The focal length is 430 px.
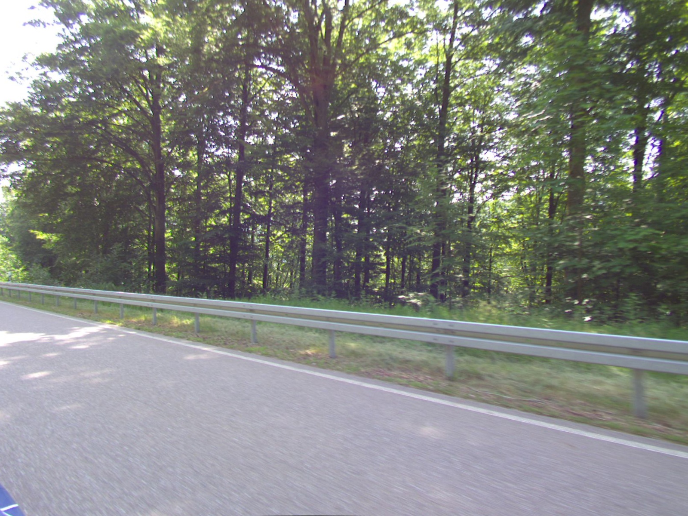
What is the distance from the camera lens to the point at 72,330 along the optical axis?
9.95 meters

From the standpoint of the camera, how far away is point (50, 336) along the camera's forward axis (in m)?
9.02

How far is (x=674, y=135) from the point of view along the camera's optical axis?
9.21m

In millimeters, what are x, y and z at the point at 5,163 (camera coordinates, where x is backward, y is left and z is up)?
(-27739, 23092, 6274)

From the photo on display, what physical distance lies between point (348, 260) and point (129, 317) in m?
9.29

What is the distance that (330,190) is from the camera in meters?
21.1

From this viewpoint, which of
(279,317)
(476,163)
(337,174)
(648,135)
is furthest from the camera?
(476,163)

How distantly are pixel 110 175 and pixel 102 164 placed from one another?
235cm

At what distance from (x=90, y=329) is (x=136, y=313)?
11.2 feet

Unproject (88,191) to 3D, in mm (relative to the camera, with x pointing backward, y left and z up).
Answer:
(-32175, 19921, 5039)

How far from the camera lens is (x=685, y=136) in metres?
9.25

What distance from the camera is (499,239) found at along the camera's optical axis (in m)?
11.7

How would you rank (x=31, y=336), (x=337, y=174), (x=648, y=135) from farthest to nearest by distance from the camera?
(x=337, y=174) → (x=648, y=135) → (x=31, y=336)

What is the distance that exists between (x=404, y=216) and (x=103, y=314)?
13135 mm

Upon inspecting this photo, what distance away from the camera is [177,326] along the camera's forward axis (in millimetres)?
10426

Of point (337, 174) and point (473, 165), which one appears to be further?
point (473, 165)

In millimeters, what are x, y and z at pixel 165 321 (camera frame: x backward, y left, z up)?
(-11175, 4768, -1658)

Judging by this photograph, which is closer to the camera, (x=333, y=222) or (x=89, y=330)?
(x=89, y=330)

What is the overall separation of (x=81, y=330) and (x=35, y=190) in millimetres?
27754

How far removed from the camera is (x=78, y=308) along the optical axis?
51.7ft

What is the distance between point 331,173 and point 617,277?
11.6 m

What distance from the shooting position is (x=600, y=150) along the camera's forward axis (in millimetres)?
9821
